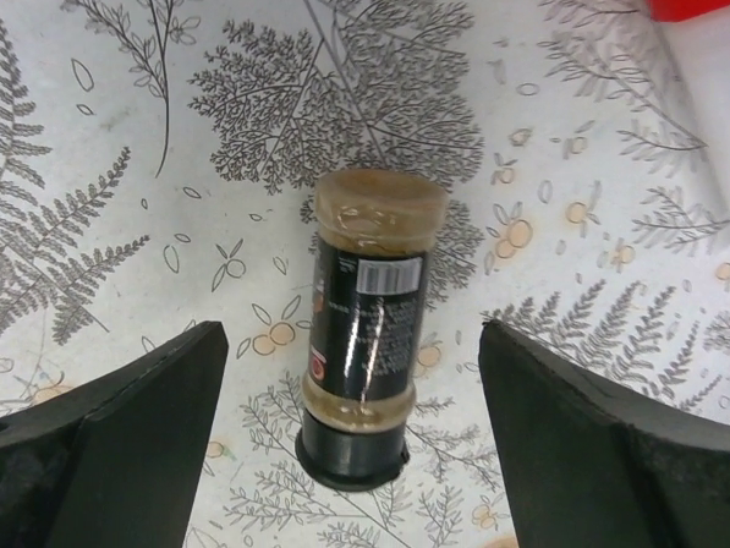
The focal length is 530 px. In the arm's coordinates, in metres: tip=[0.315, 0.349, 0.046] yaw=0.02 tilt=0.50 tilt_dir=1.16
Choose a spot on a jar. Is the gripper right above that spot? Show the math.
Jar: pixel (380, 207)
Where the gripper would land: (345, 317)
Offset right in the picture ~ 0.011 m
Offset up in the picture ~ 0.033 m
Picture right, in the arm's axes = (cos(yaw), sin(yaw)) = (cos(0.02), sin(0.02)) = (1.000, 0.020)
Picture up, in the arm's axes = (-sin(yaw), cos(yaw)) = (-0.020, 1.000)
Move = offset right * picture right + offset up * picture up = 0.011 * (1.000, 0.020) + 0.033 * (-0.020, 1.000) = (0.010, 0.033) m
Target = tip + move = (0.315, 0.349) + (0.010, 0.033) = (0.325, 0.382) m
Length of the move = sqrt(0.010**2 + 0.033**2) = 0.034 m
Lined up (within 0.02 m)? 0.034 >= 0.02, so no
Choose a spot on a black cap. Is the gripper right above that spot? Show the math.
Black cap: pixel (352, 461)
Where the gripper would land: (345, 317)
Offset right in the picture ~ 0.002 m
Offset up in the picture ~ -0.055 m
Picture right, in the arm's axes = (cos(yaw), sin(yaw)) = (cos(0.02), sin(0.02)) = (1.000, 0.020)
Picture up, in the arm's axes = (-sin(yaw), cos(yaw)) = (-0.020, 1.000)
Move = offset right * picture right + offset up * picture up = 0.002 * (1.000, 0.020) + (-0.055) * (-0.020, 1.000) = (0.003, -0.055) m
Target = tip + move = (0.315, 0.349) + (0.003, -0.055) = (0.318, 0.294) m
Length of the move = sqrt(0.003**2 + (-0.055)**2) = 0.055 m
Lined up (within 0.02 m)? 0.055 >= 0.02, so no
